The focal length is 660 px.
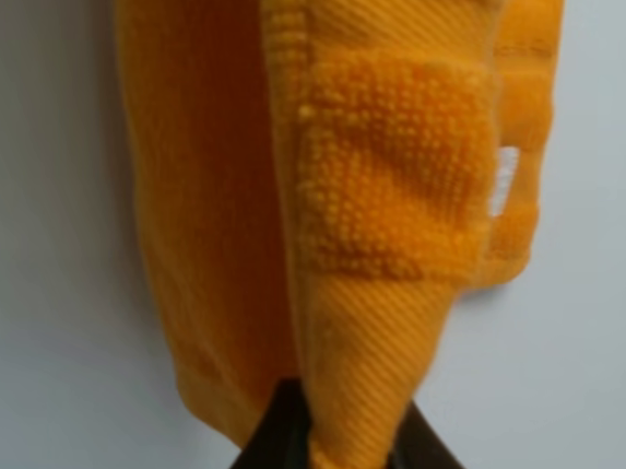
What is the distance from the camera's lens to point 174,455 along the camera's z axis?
236 mm

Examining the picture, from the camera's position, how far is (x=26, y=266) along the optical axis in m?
0.194

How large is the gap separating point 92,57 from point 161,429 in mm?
125

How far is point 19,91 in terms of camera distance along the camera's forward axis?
0.177 meters

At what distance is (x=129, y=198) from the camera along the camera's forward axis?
19.7cm

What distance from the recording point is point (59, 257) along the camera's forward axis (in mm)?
198

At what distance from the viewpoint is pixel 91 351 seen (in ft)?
0.693

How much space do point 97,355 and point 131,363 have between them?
1.1 centimetres

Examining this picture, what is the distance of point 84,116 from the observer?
18.4cm

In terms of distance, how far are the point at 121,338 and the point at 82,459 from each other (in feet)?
0.142

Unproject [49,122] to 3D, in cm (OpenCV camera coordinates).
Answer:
(-7.1, -3.0, 18.2)

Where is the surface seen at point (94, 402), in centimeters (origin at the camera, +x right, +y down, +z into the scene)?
(-7.0, 5.4, 21.7)

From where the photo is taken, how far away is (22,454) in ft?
0.691

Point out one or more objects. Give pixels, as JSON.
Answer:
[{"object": "stitched border band", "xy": [379, 188]}, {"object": "white label", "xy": [504, 180]}]

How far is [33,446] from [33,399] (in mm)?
16
